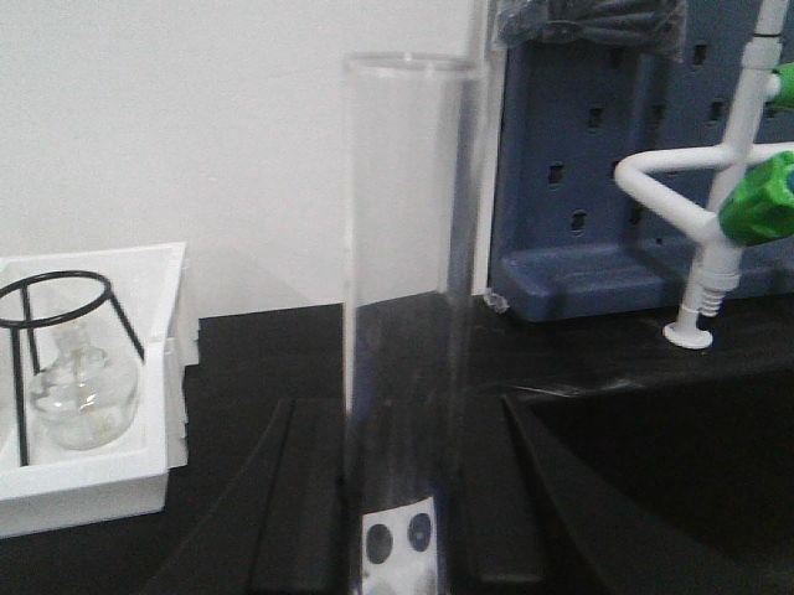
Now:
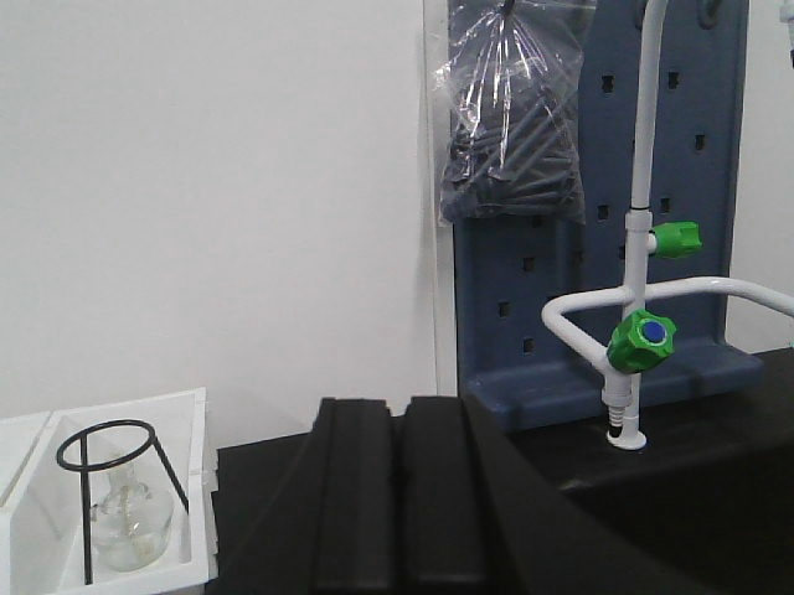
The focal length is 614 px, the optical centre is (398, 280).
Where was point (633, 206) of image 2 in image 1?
[758, 32]
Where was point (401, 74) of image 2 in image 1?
out of view
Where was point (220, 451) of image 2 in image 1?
[204, 321]
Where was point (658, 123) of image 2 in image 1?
out of view
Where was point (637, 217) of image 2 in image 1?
[761, 48]
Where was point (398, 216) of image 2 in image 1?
[435, 41]
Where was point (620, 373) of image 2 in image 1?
[732, 244]
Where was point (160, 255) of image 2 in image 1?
[128, 70]
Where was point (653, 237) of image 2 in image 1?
[776, 78]
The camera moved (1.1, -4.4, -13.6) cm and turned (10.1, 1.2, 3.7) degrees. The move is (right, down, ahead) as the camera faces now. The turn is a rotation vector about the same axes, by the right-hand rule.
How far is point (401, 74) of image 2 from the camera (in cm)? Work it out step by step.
In image 1: out of view, so can't triangulate
Depth by eye ≈ 71.9 cm
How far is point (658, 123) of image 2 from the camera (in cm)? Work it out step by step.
In image 1: out of view, so can't triangulate
Depth by eye ≈ 78.0 cm
